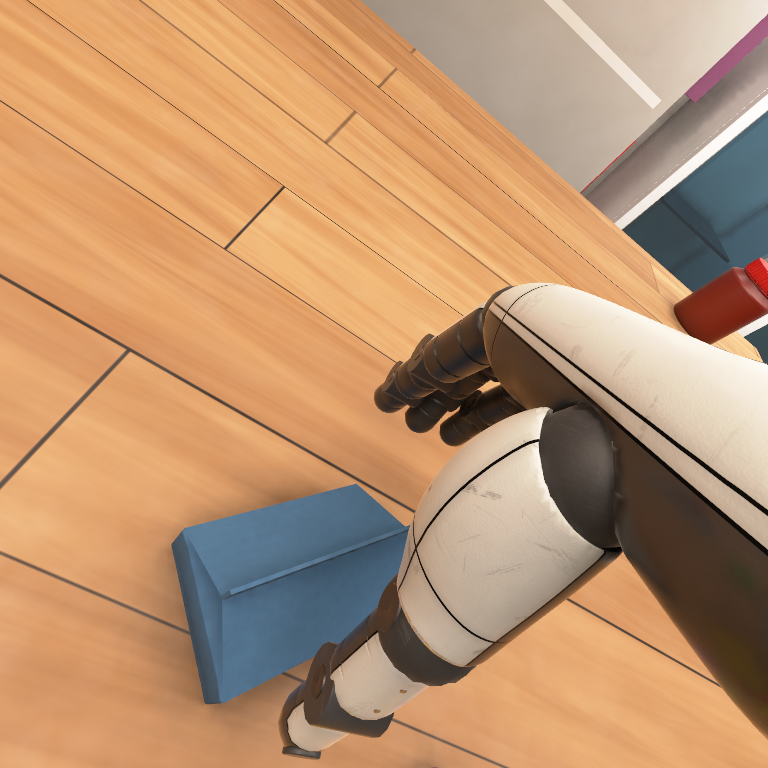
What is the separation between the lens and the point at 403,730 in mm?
293

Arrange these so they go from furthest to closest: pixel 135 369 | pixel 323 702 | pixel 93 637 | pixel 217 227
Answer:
pixel 217 227
pixel 135 369
pixel 93 637
pixel 323 702

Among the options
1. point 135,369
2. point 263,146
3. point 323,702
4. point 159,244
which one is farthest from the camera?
point 263,146

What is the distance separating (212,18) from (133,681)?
74.4cm

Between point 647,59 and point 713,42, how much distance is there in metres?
0.149

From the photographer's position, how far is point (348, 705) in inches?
5.59

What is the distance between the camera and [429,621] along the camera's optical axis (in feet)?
0.382

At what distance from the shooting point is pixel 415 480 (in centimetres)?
40.1

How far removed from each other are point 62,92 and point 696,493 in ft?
1.787

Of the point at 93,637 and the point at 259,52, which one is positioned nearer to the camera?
the point at 93,637

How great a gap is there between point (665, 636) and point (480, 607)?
49.9cm

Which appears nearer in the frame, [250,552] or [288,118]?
[250,552]

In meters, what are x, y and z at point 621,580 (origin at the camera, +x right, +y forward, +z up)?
(0.247, 0.483, -0.204)

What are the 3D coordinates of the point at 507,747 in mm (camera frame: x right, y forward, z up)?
(86, 324, -254)

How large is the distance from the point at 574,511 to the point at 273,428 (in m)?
0.285

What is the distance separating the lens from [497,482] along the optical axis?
0.334 feet

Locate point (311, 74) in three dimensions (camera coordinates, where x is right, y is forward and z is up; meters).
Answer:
(-0.107, 0.686, 0.457)

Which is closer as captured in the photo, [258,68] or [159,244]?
[159,244]

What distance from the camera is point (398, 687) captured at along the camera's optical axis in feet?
0.435

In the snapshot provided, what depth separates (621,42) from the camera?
48.74 inches

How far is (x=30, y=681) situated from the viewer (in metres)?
0.216

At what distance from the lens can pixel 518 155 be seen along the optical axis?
1033mm

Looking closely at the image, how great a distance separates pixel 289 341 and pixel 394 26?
53.56 inches
